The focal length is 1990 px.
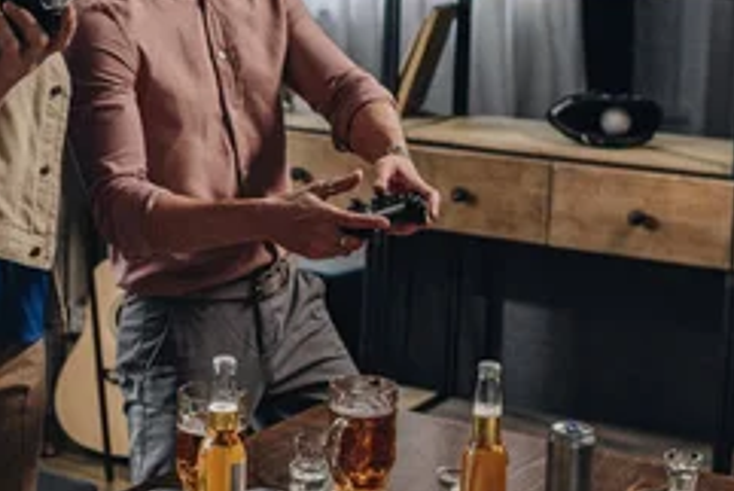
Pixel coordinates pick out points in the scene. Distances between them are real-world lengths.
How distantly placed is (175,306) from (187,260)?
0.07m

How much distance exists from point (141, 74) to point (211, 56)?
0.11m

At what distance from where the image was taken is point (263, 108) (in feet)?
9.40

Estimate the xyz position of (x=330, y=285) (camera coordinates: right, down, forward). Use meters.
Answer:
(-0.09, 0.09, 4.61)

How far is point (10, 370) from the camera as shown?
2.61 metres

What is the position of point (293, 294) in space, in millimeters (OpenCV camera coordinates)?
(-105, 70, 2853)

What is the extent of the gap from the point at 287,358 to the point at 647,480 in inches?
22.1

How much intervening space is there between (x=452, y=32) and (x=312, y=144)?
766 millimetres

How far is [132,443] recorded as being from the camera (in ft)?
9.10

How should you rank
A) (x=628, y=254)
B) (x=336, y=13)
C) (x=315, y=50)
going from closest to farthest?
(x=315, y=50), (x=628, y=254), (x=336, y=13)

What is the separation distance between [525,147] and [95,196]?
1.85m

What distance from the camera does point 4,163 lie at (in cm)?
245

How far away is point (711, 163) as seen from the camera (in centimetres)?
422

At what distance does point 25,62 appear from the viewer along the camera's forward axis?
2.09 meters

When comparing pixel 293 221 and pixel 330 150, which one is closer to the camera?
pixel 293 221

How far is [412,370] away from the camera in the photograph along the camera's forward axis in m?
5.05

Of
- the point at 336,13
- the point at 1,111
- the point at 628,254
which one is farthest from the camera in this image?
the point at 336,13

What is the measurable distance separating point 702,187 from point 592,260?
0.69m

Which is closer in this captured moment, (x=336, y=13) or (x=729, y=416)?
(x=729, y=416)

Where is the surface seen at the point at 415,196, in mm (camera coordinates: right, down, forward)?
(65, -65, 2671)

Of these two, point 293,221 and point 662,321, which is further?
point 662,321

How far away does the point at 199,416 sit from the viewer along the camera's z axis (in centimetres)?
215

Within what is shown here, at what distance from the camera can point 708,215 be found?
4137 millimetres
